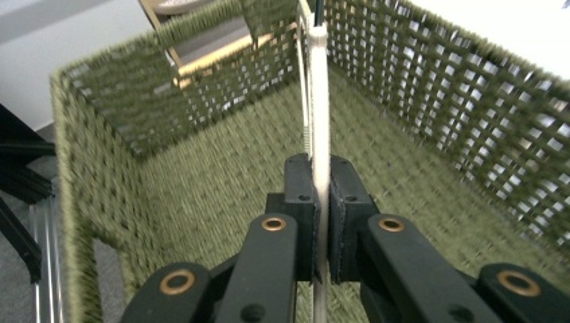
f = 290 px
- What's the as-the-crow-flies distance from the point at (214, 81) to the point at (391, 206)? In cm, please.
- I'd say 21.1 centimeters.
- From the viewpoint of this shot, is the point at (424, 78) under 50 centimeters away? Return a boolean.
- true
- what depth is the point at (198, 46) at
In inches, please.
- That's 60.8 inches.
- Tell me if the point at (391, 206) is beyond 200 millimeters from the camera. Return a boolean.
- true
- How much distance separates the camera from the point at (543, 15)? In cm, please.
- Depth: 35.2 centimeters.
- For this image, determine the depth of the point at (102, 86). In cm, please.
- Its depth is about 25.2 centimeters.
